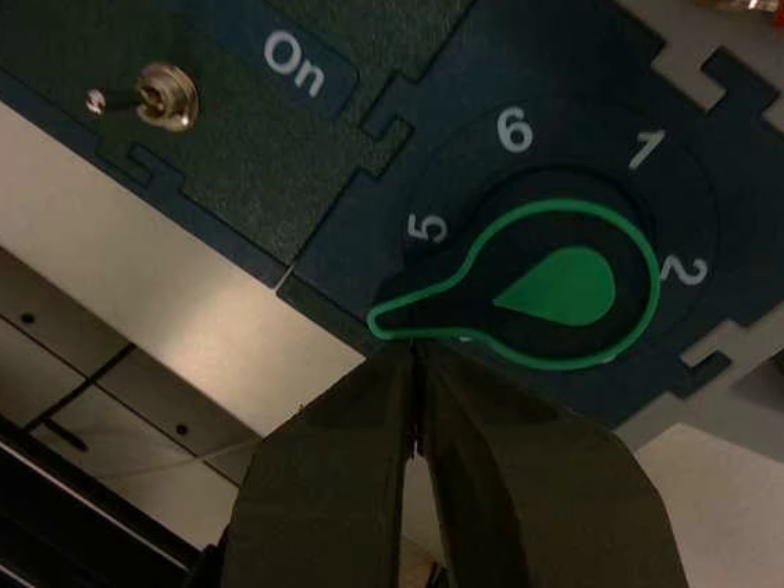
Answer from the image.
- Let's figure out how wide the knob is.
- approximately 3.9 centimeters
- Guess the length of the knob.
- approximately 5.8 centimeters
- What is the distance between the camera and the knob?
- approximately 12.8 centimeters
